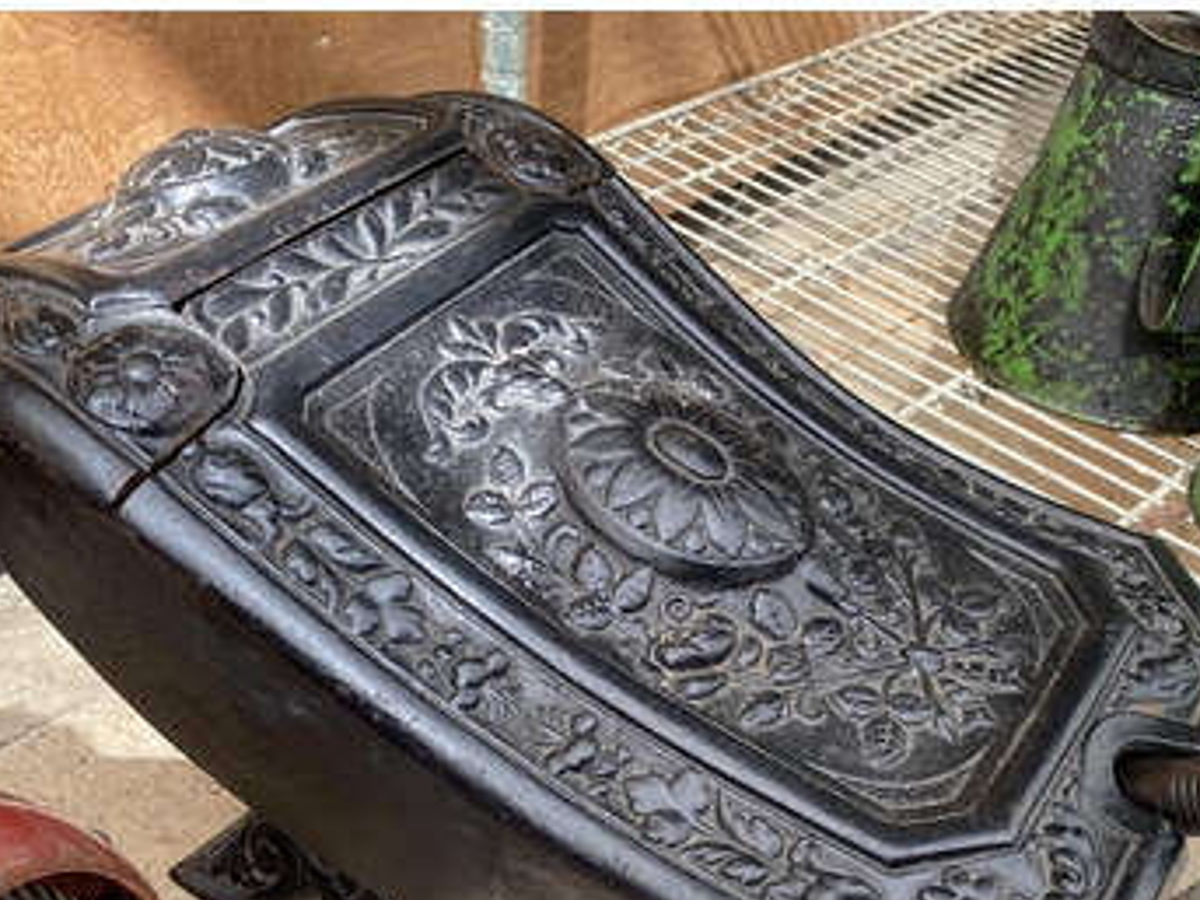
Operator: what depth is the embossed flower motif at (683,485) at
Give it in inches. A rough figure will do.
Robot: approx. 25 in
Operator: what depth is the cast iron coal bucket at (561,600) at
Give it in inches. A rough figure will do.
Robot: approx. 24 in
